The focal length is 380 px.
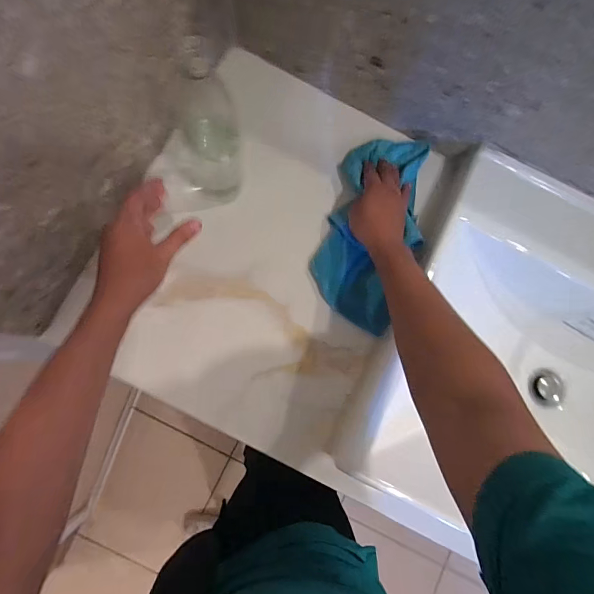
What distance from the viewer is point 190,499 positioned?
48.80 inches

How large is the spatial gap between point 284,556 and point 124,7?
60.6 cm

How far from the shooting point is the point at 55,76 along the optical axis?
325 mm

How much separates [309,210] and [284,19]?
0.251 metres

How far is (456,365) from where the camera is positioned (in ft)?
1.119

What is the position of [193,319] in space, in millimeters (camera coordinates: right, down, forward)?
(-144, 31, 527)

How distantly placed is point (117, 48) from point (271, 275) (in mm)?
306

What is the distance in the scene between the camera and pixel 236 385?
51.1 cm

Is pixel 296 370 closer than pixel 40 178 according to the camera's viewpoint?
No

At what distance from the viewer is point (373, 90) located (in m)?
0.541

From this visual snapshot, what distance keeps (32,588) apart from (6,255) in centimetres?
28.6

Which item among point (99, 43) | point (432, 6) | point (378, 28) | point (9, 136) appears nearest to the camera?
point (9, 136)

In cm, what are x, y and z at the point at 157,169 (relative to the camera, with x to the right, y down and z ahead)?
(-19.6, -18.0, 53.2)

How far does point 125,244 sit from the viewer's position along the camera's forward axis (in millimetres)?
348

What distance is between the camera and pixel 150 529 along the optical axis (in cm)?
120.0

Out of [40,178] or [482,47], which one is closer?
[40,178]

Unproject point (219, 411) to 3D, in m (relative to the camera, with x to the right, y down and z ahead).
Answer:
(-0.103, 0.152, 0.501)

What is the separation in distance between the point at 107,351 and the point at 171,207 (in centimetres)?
26.0

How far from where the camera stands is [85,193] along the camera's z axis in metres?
0.436

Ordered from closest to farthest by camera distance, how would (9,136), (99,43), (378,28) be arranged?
(9,136)
(99,43)
(378,28)

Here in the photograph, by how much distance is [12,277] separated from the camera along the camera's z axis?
393 millimetres

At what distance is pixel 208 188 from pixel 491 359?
416 millimetres

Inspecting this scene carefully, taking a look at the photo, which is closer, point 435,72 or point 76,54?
point 76,54
